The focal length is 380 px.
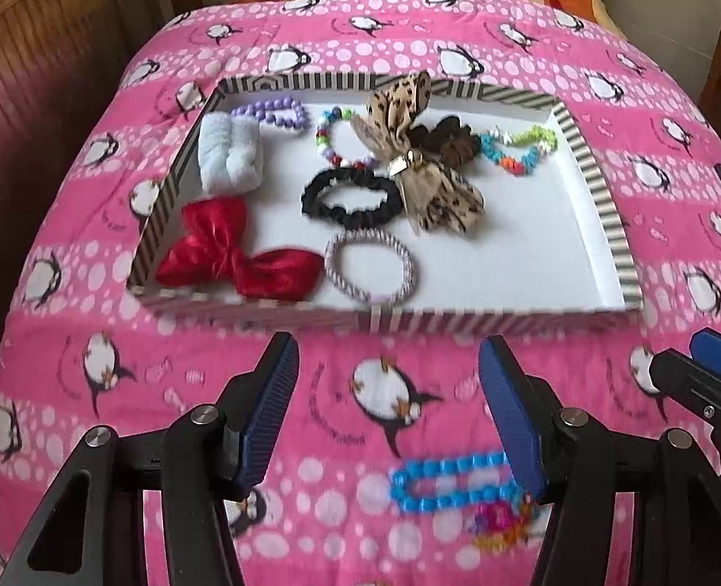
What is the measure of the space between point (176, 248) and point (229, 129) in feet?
0.340

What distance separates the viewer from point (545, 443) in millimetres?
71

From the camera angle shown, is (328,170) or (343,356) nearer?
(343,356)

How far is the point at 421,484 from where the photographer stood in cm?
19.2

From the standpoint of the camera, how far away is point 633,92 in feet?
1.143

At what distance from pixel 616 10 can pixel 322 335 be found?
0.947m

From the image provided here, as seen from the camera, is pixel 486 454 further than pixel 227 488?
Yes

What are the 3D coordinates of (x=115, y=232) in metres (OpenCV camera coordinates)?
(-0.200, -0.043, 0.261)

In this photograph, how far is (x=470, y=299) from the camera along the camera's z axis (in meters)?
0.241

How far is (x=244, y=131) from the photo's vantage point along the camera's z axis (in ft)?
0.882

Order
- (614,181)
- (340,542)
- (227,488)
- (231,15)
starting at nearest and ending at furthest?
1. (227,488)
2. (340,542)
3. (614,181)
4. (231,15)

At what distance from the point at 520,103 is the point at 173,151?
0.330 metres

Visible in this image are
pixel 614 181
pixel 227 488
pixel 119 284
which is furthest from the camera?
pixel 614 181

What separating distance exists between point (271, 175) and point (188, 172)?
0.068m

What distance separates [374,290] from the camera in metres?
0.242

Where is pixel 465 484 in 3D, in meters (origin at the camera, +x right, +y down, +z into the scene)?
(0.056, 0.109, 0.191)

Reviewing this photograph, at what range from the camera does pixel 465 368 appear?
0.222 m

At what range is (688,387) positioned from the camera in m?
0.107

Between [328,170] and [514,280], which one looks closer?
[514,280]

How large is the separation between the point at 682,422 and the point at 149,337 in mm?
380

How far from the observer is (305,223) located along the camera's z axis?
267 millimetres

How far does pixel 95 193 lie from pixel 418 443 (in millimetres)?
328

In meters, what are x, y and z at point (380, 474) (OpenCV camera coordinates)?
(0.009, 0.101, 0.195)
